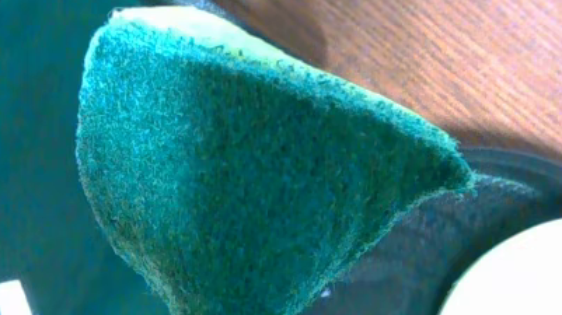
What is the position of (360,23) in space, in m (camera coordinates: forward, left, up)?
(0.286, -0.046, 0.080)

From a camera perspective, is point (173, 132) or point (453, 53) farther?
point (453, 53)

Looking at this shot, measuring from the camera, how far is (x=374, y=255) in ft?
0.941

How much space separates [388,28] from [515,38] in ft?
0.285

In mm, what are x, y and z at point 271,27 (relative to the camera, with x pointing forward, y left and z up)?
(271, 7, 75)

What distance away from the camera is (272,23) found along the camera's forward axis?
0.889ft

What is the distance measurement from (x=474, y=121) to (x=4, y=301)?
304 mm

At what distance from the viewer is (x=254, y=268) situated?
69 millimetres

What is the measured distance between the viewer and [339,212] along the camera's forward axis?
0.070m

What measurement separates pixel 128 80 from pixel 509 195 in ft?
0.964

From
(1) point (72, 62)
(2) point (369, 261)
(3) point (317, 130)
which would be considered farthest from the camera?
(2) point (369, 261)

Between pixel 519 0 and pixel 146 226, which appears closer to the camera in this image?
pixel 146 226

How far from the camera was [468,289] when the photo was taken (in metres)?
0.303

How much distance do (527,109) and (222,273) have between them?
305 millimetres

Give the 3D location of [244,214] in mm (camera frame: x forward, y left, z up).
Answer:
(68, 6, -9)

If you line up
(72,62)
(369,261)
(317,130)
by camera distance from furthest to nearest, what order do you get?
(369,261) → (72,62) → (317,130)

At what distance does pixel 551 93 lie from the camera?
12.72 inches

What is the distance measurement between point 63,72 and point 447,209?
0.243 metres

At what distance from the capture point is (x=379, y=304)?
11.37 inches

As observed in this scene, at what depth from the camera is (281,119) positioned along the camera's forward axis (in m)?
0.067

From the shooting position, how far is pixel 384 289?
0.289 m

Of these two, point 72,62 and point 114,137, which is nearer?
point 114,137
